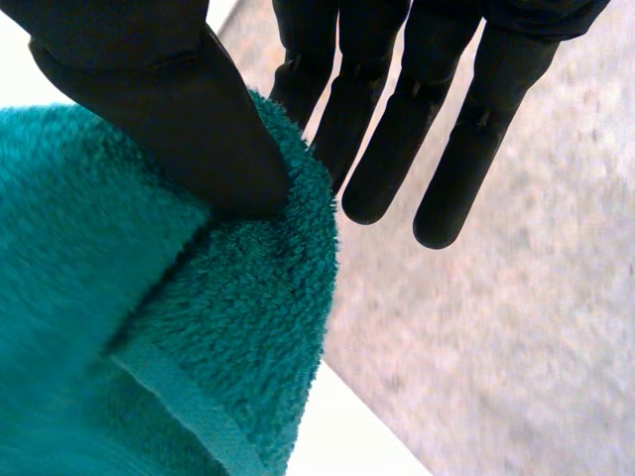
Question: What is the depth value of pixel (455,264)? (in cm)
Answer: The depth is 63.9 cm.

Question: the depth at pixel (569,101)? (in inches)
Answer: 22.4 in, roughly.

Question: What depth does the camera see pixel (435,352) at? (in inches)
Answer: It's roughly 25.5 in from the lens.

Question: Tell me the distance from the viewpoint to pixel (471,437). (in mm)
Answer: Approximately 615 mm.

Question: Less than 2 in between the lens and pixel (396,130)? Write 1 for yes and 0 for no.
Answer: 0

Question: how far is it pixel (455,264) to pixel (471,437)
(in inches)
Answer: Straight line: 10.9 in.

